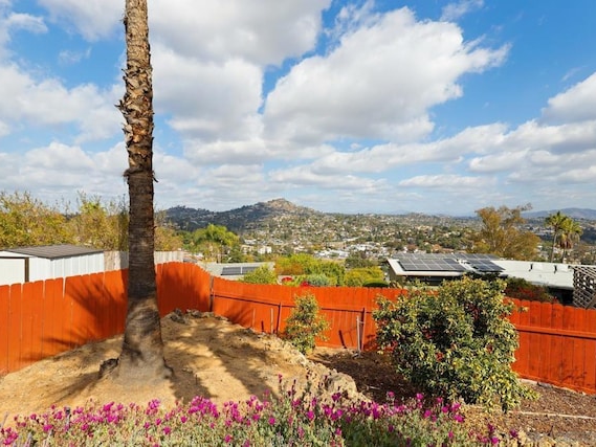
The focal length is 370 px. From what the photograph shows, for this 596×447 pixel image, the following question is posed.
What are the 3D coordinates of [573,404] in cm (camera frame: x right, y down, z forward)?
(507, 334, 688)

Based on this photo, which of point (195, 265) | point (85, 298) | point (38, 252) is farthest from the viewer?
point (195, 265)

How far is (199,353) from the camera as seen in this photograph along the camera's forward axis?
7831 millimetres

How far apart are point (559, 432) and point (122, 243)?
1731 cm

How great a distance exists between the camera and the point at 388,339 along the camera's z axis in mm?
6771

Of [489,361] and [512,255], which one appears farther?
[512,255]

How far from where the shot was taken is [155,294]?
20.5 ft

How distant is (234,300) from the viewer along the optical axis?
13167mm

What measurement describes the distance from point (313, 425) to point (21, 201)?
754 inches

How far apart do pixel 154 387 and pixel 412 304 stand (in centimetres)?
450

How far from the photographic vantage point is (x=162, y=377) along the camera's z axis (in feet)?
19.5

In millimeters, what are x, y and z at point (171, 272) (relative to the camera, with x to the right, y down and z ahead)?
(-3965, 1548, 11680)

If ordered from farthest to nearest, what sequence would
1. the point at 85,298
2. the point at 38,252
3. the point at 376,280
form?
1. the point at 376,280
2. the point at 38,252
3. the point at 85,298

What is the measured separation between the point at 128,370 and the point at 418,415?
4359 millimetres

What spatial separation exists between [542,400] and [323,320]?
523cm

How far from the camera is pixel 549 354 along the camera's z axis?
820 centimetres

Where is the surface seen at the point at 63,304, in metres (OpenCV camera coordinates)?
(-4.70, 1.62, 7.47)

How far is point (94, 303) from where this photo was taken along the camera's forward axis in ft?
27.4

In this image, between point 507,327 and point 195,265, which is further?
point 195,265

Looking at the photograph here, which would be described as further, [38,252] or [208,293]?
[208,293]

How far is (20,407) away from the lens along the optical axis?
518 centimetres

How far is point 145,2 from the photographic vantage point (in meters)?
6.21

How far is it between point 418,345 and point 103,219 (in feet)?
56.2
